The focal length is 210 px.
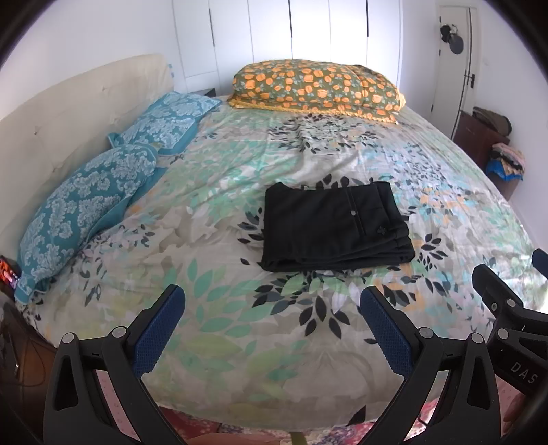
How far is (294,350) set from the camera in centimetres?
28.5

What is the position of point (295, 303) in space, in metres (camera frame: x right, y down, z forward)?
(0.041, 0.131, 0.343)

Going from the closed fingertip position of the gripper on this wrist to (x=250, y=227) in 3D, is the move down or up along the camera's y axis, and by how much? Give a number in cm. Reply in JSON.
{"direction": "up", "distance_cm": 3.3}

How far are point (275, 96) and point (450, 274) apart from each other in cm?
102.9

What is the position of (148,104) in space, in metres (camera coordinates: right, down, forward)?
(-0.779, -0.777, 1.016)

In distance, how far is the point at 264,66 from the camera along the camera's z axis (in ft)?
2.97

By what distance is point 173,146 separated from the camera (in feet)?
2.61

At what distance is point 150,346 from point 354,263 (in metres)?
0.37

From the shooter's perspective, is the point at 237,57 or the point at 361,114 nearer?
the point at 361,114

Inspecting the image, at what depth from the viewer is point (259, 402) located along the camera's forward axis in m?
0.23

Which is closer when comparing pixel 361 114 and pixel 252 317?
pixel 252 317

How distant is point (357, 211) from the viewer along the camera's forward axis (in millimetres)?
426

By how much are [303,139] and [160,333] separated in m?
0.82

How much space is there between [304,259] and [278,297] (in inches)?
3.28

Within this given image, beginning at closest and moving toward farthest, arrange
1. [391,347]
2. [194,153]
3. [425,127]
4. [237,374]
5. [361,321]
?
[391,347], [237,374], [361,321], [194,153], [425,127]

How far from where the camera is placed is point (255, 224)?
49.4cm

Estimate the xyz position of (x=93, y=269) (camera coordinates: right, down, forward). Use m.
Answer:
(-0.466, 0.114, 0.402)

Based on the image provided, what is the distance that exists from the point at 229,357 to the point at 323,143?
0.75 meters

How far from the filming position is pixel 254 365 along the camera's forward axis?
27.0cm

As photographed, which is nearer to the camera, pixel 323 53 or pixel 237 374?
pixel 237 374

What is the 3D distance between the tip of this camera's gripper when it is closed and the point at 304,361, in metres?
0.22

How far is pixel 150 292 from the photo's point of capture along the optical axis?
0.37 metres

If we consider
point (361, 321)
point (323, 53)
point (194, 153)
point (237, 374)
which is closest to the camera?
point (237, 374)

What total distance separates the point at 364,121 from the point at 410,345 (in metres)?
1.11

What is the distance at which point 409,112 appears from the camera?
1.06 meters

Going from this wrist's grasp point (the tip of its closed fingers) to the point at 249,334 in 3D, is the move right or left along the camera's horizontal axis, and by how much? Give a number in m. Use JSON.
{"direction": "left", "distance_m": 0.035}

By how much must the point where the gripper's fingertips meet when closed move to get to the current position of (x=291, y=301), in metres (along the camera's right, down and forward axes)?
(0.036, 0.093, 0.216)
